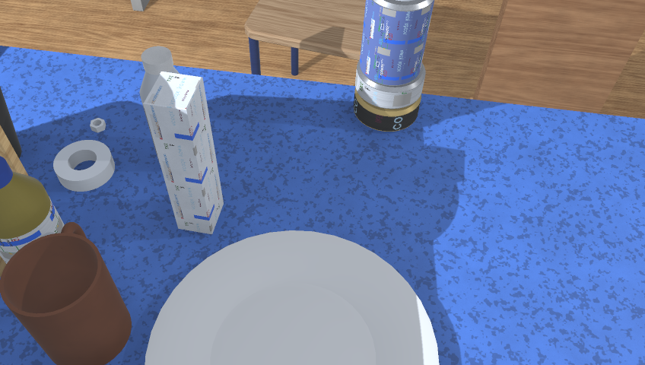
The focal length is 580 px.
Query: Camera-to-nut seen at (96, 126) range? No need to be exact.
Result: approximately 712 mm
Query: What's the straight distance from the mug seen at (58, 285) over to the box seen at (185, 150)? No need to be exact.
Result: approximately 175 mm
Query: Which is further off, pixel (102, 36) or the box seen at (185, 150)?
Result: pixel (102, 36)
Query: Range to pixel (331, 277)? No need to be exact.
Result: approximately 587 mm
Query: What is the distance between the camera and the mug seen at (58, 285)? No need to be exact.
Result: approximately 535 mm
Query: How much farther into the scene does pixel (525, 217) lie than pixel (230, 337)? No need to be exact.
Result: approximately 107 mm
